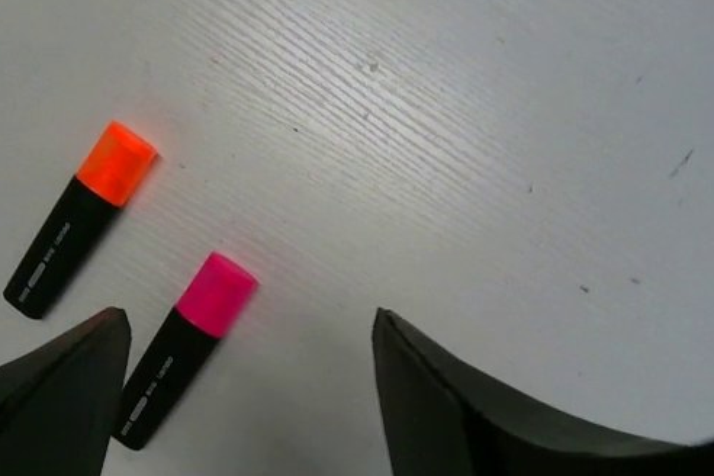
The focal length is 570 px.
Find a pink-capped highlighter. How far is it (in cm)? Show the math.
Location: (221, 289)
Opposite edges: (118, 438), (238, 265)
Apparent size = sqrt((238 - 118)^2 + (438 - 265)^2) = 211 px
Real size ≈ 10.6 cm
Depth = focal length * real size / apparent size = 570 * 10.6 / 211 = 28.6 cm
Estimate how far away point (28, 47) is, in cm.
28.2
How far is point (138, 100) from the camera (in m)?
0.28
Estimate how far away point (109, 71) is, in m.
0.28
